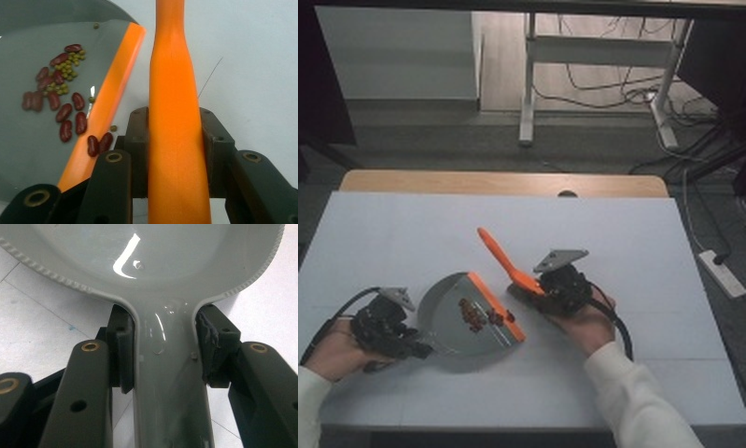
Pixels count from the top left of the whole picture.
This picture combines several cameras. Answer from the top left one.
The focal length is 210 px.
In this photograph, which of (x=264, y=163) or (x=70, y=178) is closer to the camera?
(x=264, y=163)

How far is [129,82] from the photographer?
179mm

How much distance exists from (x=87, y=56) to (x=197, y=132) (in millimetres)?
144

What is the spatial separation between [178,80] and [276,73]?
13.5 cm

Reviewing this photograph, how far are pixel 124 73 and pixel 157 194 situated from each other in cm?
12.1

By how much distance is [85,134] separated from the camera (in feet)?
0.49

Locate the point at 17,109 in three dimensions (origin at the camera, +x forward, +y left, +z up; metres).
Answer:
(0.166, 0.105, 0.002)

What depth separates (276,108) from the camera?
0.17 m

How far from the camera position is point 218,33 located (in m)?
0.21

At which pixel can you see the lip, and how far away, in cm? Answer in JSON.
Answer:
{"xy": [107, 100], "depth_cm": 16.3}

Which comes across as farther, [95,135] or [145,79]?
[145,79]

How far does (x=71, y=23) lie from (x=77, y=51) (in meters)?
0.04

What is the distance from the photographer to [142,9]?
0.731ft

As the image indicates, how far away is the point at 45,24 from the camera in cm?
21.0

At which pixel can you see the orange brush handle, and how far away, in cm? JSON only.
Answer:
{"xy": [177, 131], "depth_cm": 8.6}

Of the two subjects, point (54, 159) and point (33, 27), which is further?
point (33, 27)

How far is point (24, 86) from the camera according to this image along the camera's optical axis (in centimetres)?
17.6

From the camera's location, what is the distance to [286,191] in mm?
54

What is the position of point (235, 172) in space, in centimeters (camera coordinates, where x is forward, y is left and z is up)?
(6.9, -2.9, -2.0)
